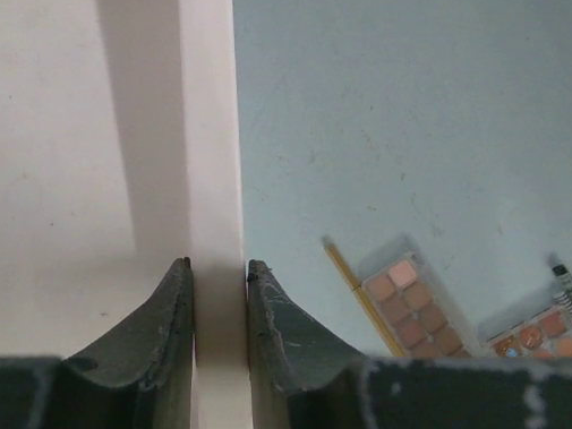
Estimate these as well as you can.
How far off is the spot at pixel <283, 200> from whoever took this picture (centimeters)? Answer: 40.0
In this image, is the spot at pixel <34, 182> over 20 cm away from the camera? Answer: nope
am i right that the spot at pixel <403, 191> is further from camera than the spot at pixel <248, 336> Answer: yep
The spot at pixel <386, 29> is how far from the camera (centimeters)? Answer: 42.3
